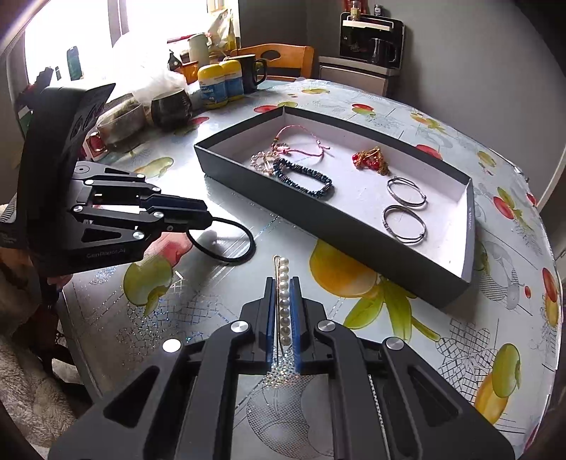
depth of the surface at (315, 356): 7 cm.
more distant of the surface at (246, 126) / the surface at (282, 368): The surface at (246, 126).
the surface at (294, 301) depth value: 10 cm.
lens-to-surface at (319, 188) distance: 22 cm.
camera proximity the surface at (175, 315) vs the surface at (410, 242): The surface at (175, 315).
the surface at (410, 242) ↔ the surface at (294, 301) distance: 14 cm.
